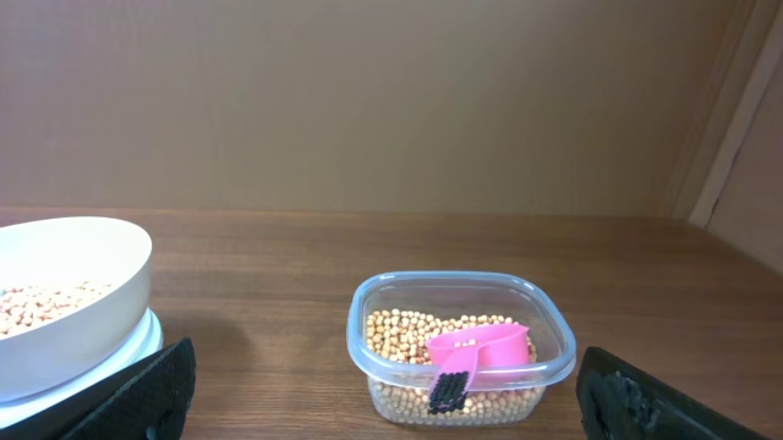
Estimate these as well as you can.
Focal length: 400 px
**Question:** How far must the fingertips go to be at the bowl at 71,249? Tell me briefly.
**Answer:** roughly 14.8 inches

